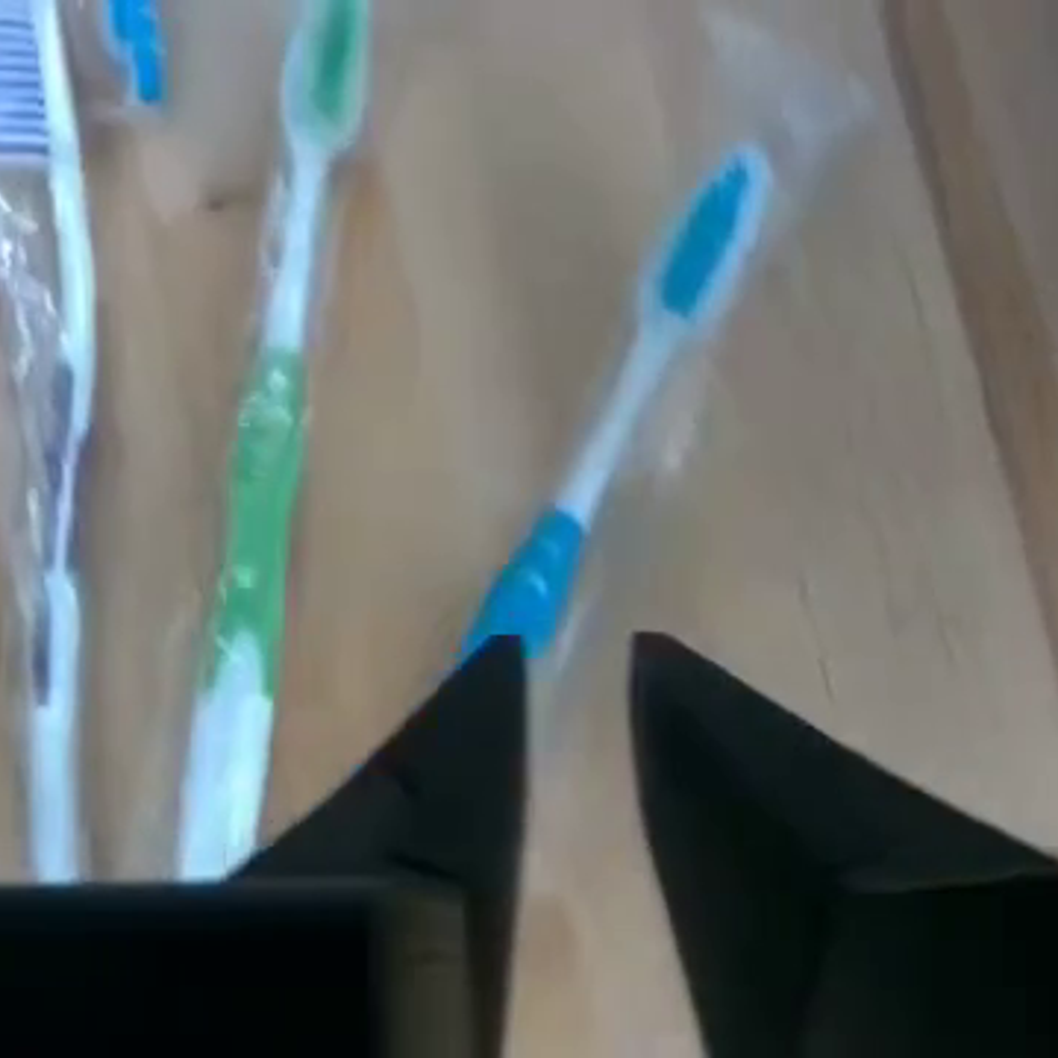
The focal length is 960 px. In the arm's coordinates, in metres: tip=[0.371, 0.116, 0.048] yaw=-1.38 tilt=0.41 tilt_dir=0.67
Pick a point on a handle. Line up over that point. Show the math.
Handle: at (524, 606)
Spot straight below the gripper: (630, 628)
Error right in the image ≈ -0.017 m
Error up in the image ≈ 0.004 m
Image right, in the arm's axes = (cos(yaw), sin(yaw)) = (cos(-1.38), sin(-1.38)) = (0.190, -0.982)
Image up, in the arm's axes = (-sin(yaw), cos(yaw)) = (0.982, 0.190)
Move = error right * image right + error up * image up = -0.017 * (0.190, -0.982) + 0.004 * (0.982, 0.190) = (0.001, 0.017) m
Target = tip + move = (0.371, 0.116) + (0.001, 0.017) = (0.372, 0.133) m
Length of the move = sqrt(0.001^2 + 0.017^2) = 0.017 m
Lined up to begin with (within 0.02 m)? 0.017 < 0.02, so yes
